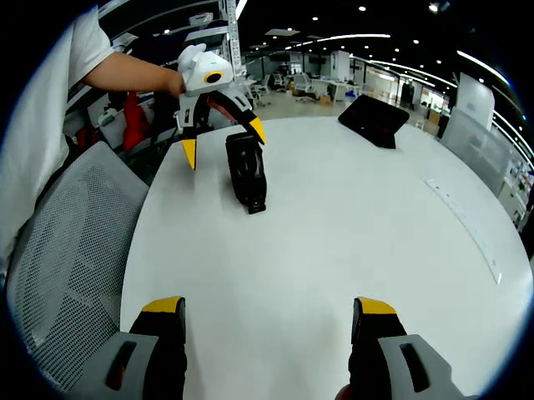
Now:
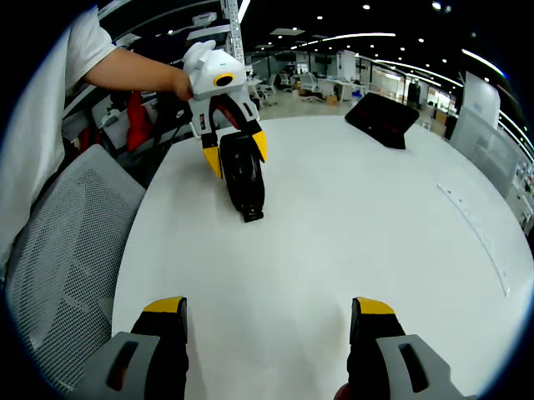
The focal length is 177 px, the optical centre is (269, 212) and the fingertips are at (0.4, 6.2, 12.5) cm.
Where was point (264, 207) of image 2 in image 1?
[265, 202]
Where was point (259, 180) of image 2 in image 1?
[262, 176]
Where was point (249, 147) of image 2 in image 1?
[253, 146]
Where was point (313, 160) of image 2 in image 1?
[308, 159]
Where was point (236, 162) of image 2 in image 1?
[242, 159]
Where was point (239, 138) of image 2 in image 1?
[244, 138]
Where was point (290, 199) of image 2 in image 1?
[289, 195]
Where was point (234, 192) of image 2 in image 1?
[237, 186]
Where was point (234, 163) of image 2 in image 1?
[239, 160]
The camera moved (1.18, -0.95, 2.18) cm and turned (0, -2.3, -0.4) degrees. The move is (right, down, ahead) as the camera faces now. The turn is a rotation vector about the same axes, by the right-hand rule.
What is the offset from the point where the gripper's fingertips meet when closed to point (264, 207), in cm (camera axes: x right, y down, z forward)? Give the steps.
Match in image 1: (265, 202)
Lens distortion: small
Corrected for the turn = (265, 202) rotated by (0, 2.3, 0.4) degrees = (272, 202)
Disparity in x = 272 − 264 = 8 px, too small to triangulate
Depth ≈ 23.5 cm
Right of the camera = (x − centre x) × depth / focal length = (264 − 269) × 23.5 / 177 = -0.7 cm
Down from the camera = (y − centre y) × depth / focal length = (207 − 212) × 23.5 / 177 = -0.7 cm
From the fingertips = (right, down, depth) − fingertips = (-0.7, -0.7, 23.5) − (0.4, 6.2, 12.5) = (-1.1, -6.9, 11.0) cm
If I closed now, would that point be between the fingertips? no
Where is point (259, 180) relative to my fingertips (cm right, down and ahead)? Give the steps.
Match in image 1: (262, 176)
Lens distortion: small
Corrected for the turn = (262, 176) rotated by (0, 2.3, 0.4) degrees = (269, 176)
Disparity in x = 269 − 259 = 10 px
Pixels from centre = 269 − 269 = 0 px
Depth = (focal length × move right − pixels from centre × move ahead) / disparity = (177 × 1.18 − 0 × 2.18) / 10 = (208.86 − 0) / 10 = 208.86 / 10 = 20.9 cm
Right of the camera = (x − centre x) × depth / focal length = (259 − 269) × 20.9 / 177 = -1.2 cm
Down from the camera = (y − centre y) × depth / focal length = (180 − 212) × 20.9 / 177 = -3.8 cm
From the fingertips = (right, down, depth) − fingertips = (-1.2, -3.8, 20.9) − (0.4, 6.2, 12.5) = (-1.6, -10.0, 8.4) cm
If I closed now, would that point be between the fingertips? no
